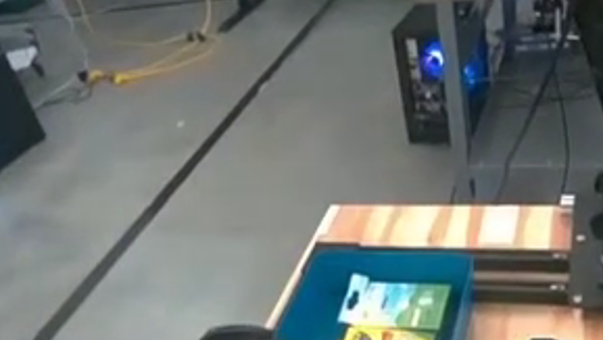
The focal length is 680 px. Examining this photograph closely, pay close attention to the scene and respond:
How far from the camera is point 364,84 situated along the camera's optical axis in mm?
3466

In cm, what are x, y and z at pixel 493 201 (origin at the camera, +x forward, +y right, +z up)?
(213.5, 61.8, -10.1)

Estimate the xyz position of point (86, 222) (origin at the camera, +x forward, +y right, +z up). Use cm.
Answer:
(294.7, -91.0, -23.0)

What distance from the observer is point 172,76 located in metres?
4.24

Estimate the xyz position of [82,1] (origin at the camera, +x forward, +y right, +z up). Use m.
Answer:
(5.905, -1.791, 1.372)

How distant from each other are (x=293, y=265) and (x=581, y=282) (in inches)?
65.39

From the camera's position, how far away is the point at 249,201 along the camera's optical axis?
276.8cm

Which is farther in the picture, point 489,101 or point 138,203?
point 138,203

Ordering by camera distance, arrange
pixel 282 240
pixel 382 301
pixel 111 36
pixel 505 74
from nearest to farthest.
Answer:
pixel 382 301 → pixel 282 240 → pixel 505 74 → pixel 111 36

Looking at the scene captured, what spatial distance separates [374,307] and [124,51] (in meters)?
4.39

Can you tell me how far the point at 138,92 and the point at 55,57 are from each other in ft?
4.03

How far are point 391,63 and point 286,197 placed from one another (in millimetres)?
1221

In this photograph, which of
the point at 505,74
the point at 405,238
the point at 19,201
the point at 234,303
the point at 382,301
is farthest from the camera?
the point at 19,201

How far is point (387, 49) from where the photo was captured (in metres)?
3.79

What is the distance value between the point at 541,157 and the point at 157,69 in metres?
2.81

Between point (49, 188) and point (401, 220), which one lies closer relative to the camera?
point (401, 220)

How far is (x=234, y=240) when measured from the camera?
2.55m

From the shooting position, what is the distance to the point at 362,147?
291.7 centimetres

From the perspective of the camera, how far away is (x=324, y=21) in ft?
14.53

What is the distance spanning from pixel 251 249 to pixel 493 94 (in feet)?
3.60

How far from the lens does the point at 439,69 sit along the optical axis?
2590mm

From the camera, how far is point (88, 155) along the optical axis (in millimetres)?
3545
